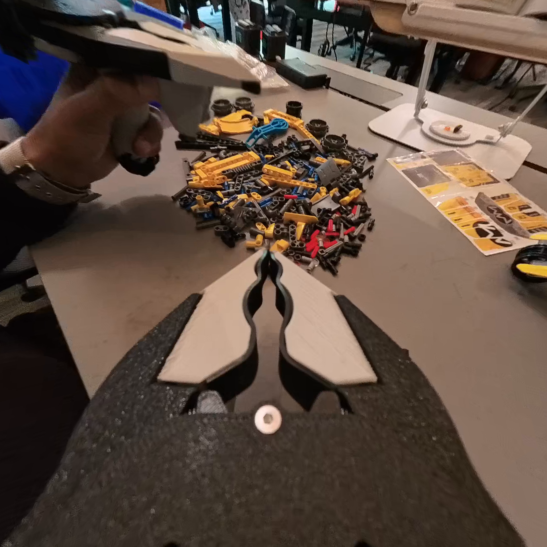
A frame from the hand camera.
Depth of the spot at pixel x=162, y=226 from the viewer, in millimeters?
246 millimeters
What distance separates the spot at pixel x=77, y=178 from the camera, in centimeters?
21.7 centimeters
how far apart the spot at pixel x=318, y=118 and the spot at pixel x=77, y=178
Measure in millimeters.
382 millimeters
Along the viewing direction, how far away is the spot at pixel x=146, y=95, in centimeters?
17.4 centimeters
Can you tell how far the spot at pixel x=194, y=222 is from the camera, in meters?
0.251 meters
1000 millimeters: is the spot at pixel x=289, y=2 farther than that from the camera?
Yes
